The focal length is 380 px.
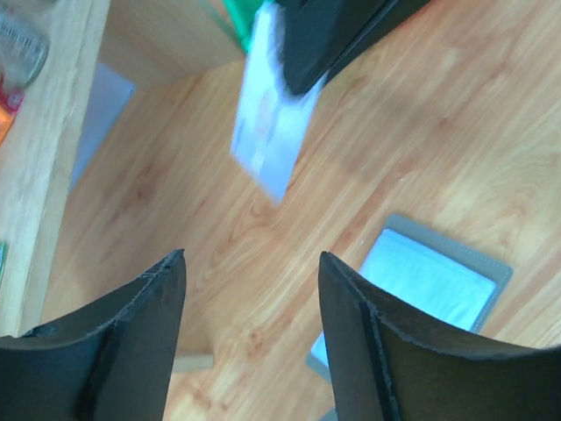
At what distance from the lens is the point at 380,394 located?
3.06 inches

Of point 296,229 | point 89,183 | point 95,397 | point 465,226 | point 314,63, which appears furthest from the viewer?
point 89,183

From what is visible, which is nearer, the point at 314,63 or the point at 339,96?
the point at 314,63

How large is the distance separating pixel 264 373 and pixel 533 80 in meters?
0.35

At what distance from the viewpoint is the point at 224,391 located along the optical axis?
1.262 ft

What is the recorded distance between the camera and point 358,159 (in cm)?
38.4

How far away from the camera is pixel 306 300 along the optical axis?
370 mm

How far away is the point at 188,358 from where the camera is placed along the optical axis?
0.36 meters

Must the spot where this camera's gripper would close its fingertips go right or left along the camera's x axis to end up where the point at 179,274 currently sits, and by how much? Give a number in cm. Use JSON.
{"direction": "left", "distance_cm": 2.3}

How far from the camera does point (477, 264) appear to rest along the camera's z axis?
302 millimetres

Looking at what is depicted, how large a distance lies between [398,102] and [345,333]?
0.32 metres

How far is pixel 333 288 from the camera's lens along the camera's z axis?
0.12 metres

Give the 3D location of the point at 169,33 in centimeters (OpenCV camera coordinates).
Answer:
(-13.8, -21.9, 46.2)

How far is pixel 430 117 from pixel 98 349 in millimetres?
361

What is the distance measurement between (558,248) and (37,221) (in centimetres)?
37.4

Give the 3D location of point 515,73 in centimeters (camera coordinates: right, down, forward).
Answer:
(20.1, -11.7, 33.7)

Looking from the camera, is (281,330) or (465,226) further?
(281,330)

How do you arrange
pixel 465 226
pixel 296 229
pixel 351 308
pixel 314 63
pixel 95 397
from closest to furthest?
pixel 95 397, pixel 351 308, pixel 314 63, pixel 465 226, pixel 296 229

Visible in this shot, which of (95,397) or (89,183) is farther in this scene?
(89,183)

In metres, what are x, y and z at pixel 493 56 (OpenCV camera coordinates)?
(0.189, -0.137, 0.349)

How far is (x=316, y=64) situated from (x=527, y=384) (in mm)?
134

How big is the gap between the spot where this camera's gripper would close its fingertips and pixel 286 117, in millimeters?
72

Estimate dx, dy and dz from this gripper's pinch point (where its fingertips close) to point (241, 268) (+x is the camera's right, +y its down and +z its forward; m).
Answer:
(-0.032, 0.045, 0.266)

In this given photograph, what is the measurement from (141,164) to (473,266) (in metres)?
0.44

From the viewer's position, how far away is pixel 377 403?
7.9 centimetres

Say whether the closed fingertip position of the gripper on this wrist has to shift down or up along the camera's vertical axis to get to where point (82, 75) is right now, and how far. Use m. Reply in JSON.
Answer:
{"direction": "up", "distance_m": 0.123}

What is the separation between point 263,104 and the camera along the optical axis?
0.19m
